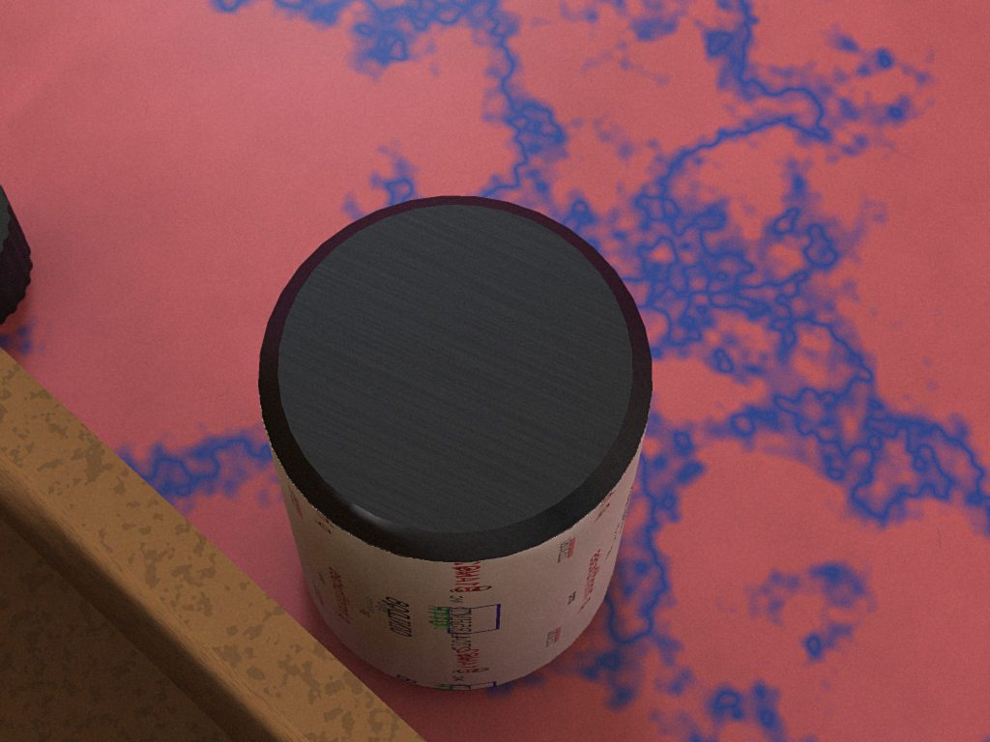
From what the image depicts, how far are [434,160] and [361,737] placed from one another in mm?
210

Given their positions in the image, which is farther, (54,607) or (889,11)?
(889,11)

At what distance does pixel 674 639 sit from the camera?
1.548 ft

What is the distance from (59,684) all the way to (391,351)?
5.43 inches

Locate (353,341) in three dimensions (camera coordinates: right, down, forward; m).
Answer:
(-0.026, -0.005, 0.380)

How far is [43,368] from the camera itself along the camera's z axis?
1.625 ft

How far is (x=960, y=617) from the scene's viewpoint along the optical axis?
474mm

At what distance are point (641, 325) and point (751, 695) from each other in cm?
12.1

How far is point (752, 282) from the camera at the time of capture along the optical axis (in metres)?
0.51

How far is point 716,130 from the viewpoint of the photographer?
0.52 meters

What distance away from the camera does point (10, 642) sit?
46.6 cm

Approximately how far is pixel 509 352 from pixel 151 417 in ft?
0.46

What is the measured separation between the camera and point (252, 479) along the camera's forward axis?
19.10 inches

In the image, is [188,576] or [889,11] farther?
[889,11]

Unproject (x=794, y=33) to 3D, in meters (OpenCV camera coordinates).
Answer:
(0.078, -0.088, 0.533)

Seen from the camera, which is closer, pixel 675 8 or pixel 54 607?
pixel 54 607

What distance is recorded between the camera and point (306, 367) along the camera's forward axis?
0.38 m
